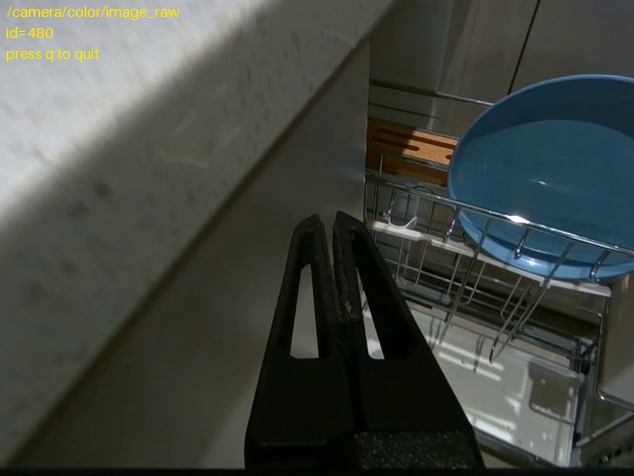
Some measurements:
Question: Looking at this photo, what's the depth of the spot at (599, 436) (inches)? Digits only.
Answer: 21.8

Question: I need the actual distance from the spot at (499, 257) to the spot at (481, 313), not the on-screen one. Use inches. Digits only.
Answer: 12.2

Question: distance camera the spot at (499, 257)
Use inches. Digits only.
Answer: 17.6

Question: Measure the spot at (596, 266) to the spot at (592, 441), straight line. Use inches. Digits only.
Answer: 11.8

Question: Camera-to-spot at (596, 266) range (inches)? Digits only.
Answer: 16.0

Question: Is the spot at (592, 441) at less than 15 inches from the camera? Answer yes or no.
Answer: No.

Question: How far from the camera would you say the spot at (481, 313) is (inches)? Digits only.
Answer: 28.5

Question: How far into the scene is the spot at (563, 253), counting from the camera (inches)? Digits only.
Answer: 16.4

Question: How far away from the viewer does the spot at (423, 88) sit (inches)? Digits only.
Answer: 25.2

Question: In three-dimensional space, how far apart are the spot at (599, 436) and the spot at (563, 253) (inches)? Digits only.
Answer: 11.8

